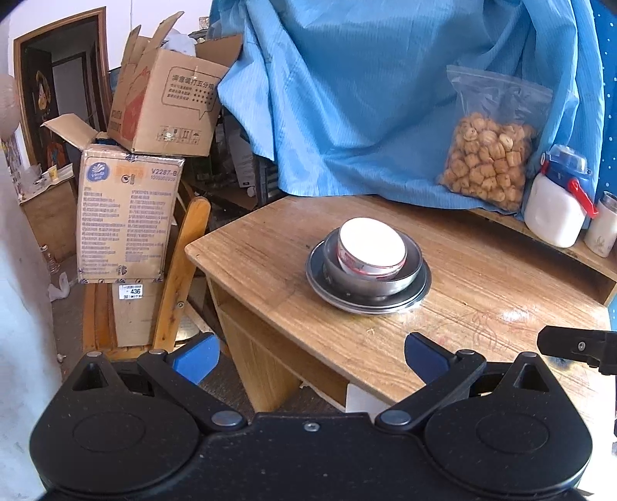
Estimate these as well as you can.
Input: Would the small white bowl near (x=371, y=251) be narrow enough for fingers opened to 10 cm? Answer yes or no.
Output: Yes
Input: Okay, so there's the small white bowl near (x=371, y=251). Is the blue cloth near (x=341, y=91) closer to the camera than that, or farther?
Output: Farther
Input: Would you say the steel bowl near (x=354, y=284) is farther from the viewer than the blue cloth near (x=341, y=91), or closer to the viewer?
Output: Closer
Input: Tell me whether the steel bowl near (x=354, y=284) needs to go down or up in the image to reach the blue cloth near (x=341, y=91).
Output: Up
